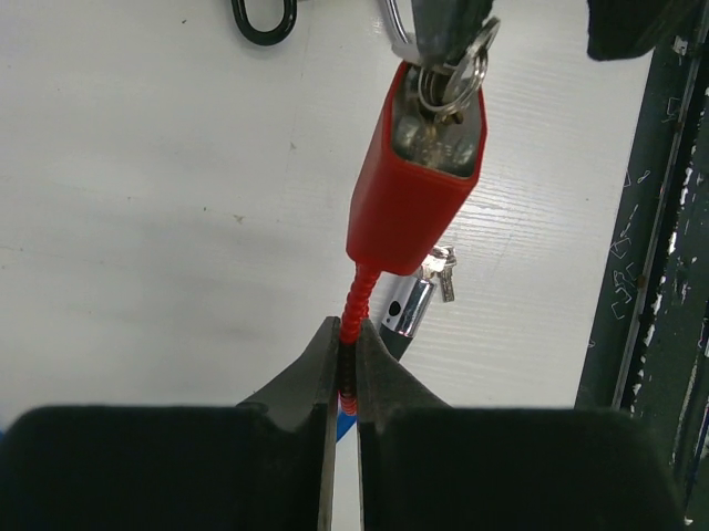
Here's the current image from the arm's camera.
1. How far is the spot at pixel (191, 253) away from the spot at pixel (432, 354)? Measure in mm.
184mm.
2. What depth does the camera see the spot at pixel (516, 63) at? Measure in mm.
294mm.
3. Compute the depth of the spot at pixel (191, 253) in camera coordinates. Measure in mm.
296mm.
4. What distance separates the spot at pixel (295, 39) from the spot at pixel (108, 278)? Measure in mm.
206mm.
5. Work out how far the spot at pixel (17, 54) is from the camera's viewpoint. Measure in mm.
277mm.
6. How far from the spot at pixel (17, 54) is the spot at pixel (516, 63)? Measure in mm.
331mm.
